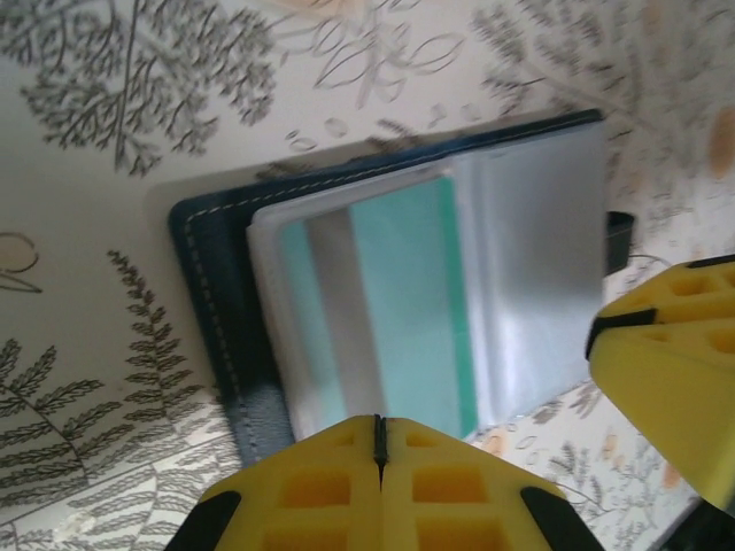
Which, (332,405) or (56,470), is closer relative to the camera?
(56,470)

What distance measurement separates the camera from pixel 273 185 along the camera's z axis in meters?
0.100

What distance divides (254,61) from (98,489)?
0.098 metres

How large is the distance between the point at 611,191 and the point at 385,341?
0.131 m

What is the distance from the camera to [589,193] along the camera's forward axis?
161mm

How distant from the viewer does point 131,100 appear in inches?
3.36

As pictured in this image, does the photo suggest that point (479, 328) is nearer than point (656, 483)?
Yes

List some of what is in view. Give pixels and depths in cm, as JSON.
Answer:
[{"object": "teal credit card", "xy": [408, 299], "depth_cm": 12.2}]

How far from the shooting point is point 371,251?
0.113m

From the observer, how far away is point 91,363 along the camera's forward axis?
89 mm

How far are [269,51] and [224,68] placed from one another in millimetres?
11

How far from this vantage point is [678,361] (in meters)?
0.098

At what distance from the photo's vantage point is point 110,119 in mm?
84

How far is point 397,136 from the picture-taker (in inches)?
4.79

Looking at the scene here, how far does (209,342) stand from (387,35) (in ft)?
0.290

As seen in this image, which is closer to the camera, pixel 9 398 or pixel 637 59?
pixel 9 398

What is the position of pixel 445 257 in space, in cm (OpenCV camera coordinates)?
(2.1, -0.5, 12.8)

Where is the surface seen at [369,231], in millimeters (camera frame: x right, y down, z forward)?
(-1, -11, 111)
